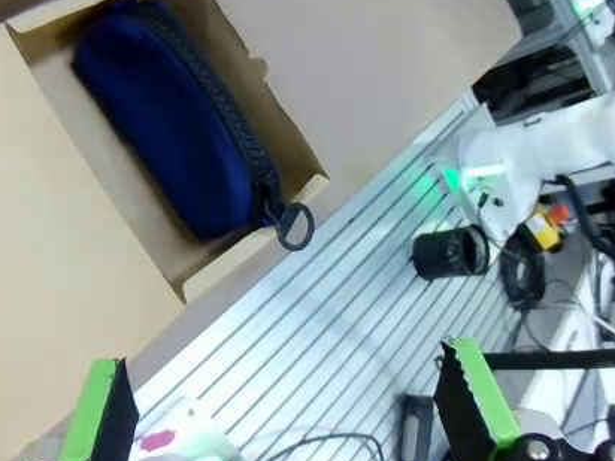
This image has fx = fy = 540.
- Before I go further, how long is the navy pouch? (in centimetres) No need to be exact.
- approximately 22 centimetres
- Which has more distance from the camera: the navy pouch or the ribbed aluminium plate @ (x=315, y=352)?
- the ribbed aluminium plate
